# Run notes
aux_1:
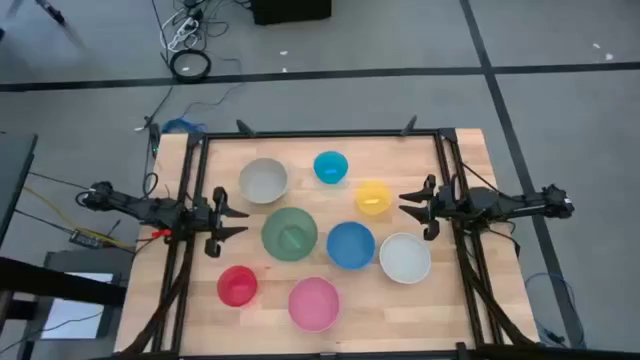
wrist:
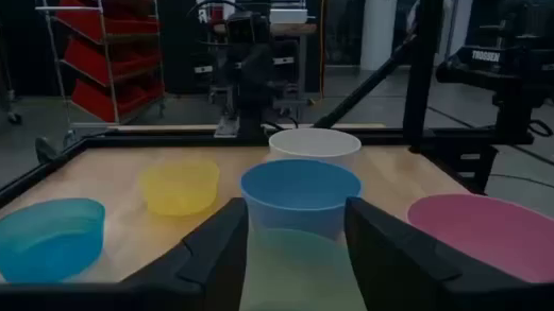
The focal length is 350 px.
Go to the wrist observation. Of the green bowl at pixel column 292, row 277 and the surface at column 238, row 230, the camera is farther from the green bowl at pixel column 292, row 277.
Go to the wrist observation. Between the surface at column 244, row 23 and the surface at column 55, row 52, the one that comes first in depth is the surface at column 244, row 23.
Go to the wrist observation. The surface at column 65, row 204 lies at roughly 43 cm from the camera.
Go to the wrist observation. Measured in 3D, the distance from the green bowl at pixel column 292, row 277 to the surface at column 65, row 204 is 30 cm.
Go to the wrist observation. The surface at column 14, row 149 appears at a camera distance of 289 cm.
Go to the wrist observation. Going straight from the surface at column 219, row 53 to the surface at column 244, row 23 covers 7 cm.
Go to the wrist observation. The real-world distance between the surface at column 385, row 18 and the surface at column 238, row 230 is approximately 552 cm.
